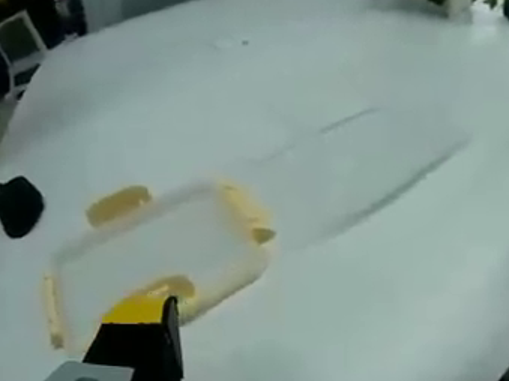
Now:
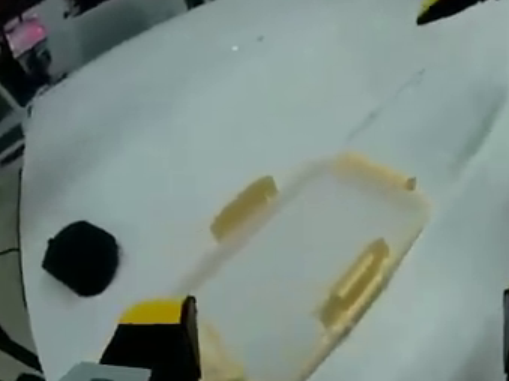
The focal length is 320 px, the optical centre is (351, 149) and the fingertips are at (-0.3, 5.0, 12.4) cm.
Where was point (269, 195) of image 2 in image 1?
[143, 201]
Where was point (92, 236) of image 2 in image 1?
[26, 191]
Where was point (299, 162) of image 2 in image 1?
[193, 176]
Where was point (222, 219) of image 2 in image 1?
[96, 210]
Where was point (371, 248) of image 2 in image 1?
[169, 280]
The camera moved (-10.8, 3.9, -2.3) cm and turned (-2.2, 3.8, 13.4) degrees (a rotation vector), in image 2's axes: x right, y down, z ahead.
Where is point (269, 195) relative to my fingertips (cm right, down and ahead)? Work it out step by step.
Same point in image 1: (143, 201)
Lens distortion: too large to triangulate
Estimated depth ~ 23.3 cm
Right of the camera ~ -6.1 cm
Down from the camera ~ 3.5 cm
Offset = (right, down, depth) - fingertips = (-6.1, 3.5, 23.3) - (-0.3, 5.0, 12.4) = (-5.8, -1.5, 10.9) cm
Between the fingers? no
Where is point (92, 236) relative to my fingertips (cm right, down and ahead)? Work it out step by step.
Same point in image 1: (26, 191)
Lens distortion: too large to triangulate
Estimated depth ~ 19.9 cm
Right of the camera ~ -22.2 cm
Down from the camera ~ 7.4 cm
Offset = (right, down, depth) - fingertips = (-22.2, 7.4, 19.9) - (-0.3, 5.0, 12.4) = (-21.9, 2.4, 7.5) cm
Between the fingers? no
